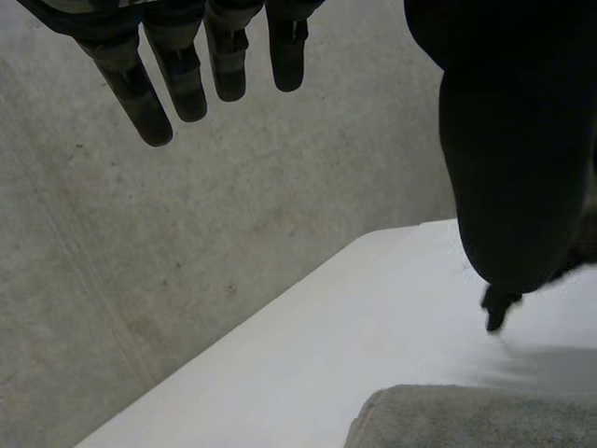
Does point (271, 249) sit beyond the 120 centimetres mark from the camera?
No.

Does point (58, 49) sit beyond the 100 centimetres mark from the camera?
No.

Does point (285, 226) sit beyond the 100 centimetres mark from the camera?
No.

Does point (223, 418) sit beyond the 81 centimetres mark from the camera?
No.

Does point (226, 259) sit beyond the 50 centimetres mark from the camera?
Yes.

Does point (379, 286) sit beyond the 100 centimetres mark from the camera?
No.

